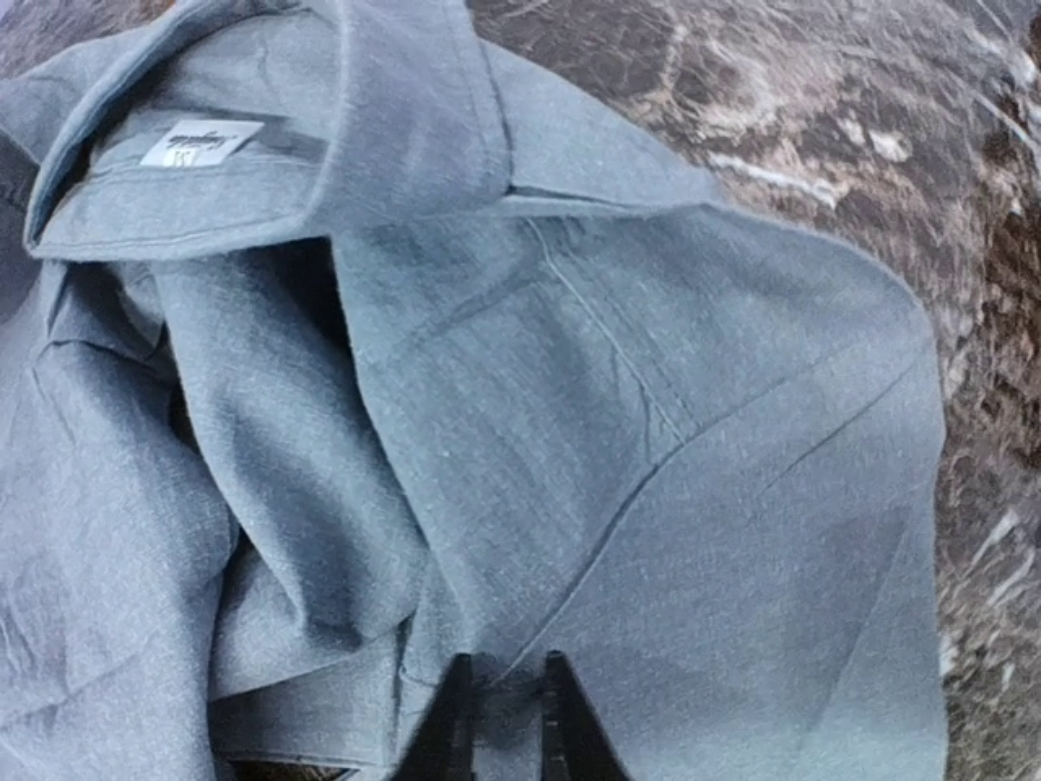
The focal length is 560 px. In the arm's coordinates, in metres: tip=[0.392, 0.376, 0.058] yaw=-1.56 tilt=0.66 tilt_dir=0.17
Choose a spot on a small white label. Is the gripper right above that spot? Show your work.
Small white label: pixel (197, 142)
Spot straight below the gripper: (517, 653)
Gap right in the image ≈ -0.087 m
Gap up in the image ≈ 0.126 m
Image right, in the arm's axes = (cos(yaw), sin(yaw)) = (cos(-1.56), sin(-1.56)) = (0.011, -1.000)
Image up, in the arm's axes = (-sin(yaw), cos(yaw)) = (1.000, 0.011)
Move = gap right × image right + gap up × image up = -0.087 × (0.011, -1.000) + 0.126 × (1.000, 0.011) = (0.125, 0.088) m
Target = tip + move = (0.392, 0.376) + (0.125, 0.088) = (0.517, 0.464) m
Length of the move = √(0.125² + 0.088²) = 0.153 m
Lined up (within 0.02 m)? 0.153 ≥ 0.02, so no
